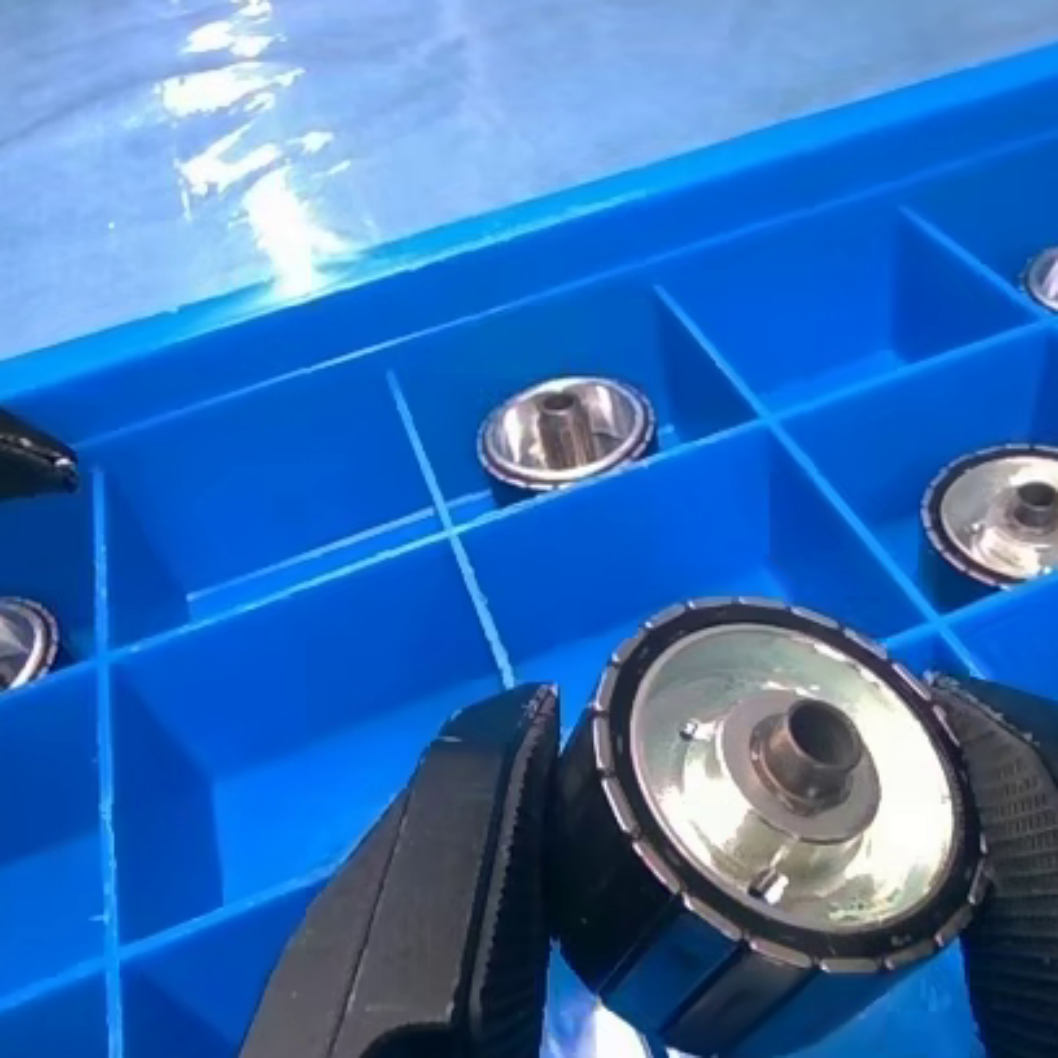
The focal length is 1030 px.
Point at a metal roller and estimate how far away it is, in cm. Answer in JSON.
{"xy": [768, 844], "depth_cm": 7.8}
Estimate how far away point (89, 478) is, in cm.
17.9
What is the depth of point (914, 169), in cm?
20.5
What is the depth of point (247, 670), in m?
0.164
